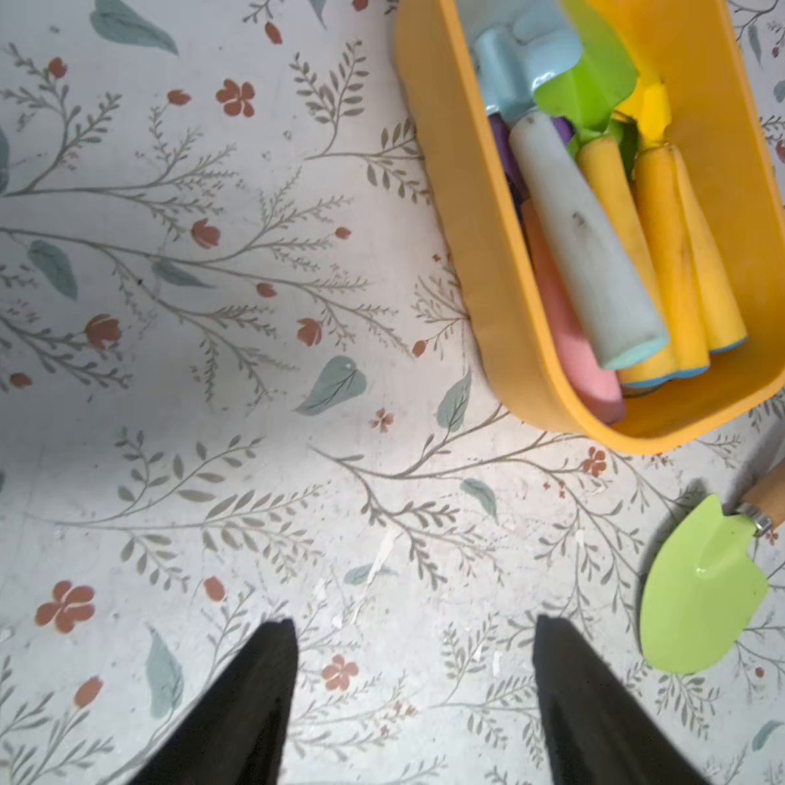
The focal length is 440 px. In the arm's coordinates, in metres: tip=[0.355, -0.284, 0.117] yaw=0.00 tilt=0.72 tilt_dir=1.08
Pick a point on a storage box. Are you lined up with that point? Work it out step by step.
Storage box: at (682, 31)
Going straight down, the gripper lands at: (319, 554)
Gap right in the image ≈ 0.169 m
Gap up in the image ≈ 0.241 m
Image right, in the arm's axes = (cos(yaw), sin(yaw)) = (cos(0.00), sin(0.00)) = (1.000, 0.000)
Image up, in the arm's axes = (-sin(yaw), cos(yaw)) = (0.000, 1.000)
Move = gap right × image right + gap up × image up = 0.169 × (1.000, 0.000) + 0.241 × (0.000, 1.000) = (0.169, 0.241) m
Goal = tip + move = (0.355, -0.284) + (0.169, 0.241) = (0.524, -0.043) m
Distance to move = √(0.169² + 0.241²) = 0.294 m
Lined up (within 0.02 m)? 0.294 ≥ 0.02, so no
